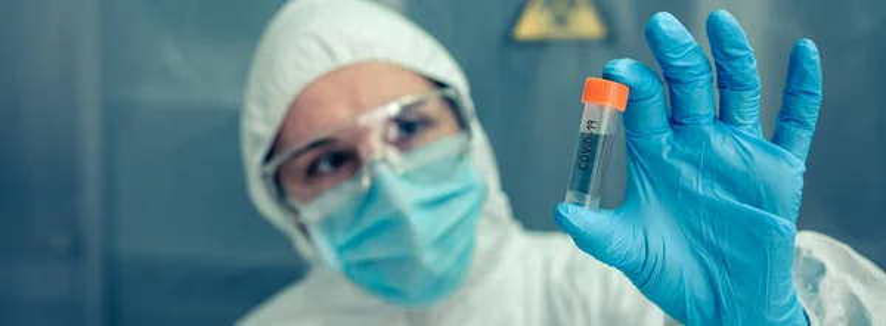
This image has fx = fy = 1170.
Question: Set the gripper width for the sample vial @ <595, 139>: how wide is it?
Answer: 0.018m.

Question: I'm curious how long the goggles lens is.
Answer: 0.148m.

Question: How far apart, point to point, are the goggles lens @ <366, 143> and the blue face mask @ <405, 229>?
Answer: 0.068m.

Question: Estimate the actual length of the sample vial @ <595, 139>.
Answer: 0.070m.

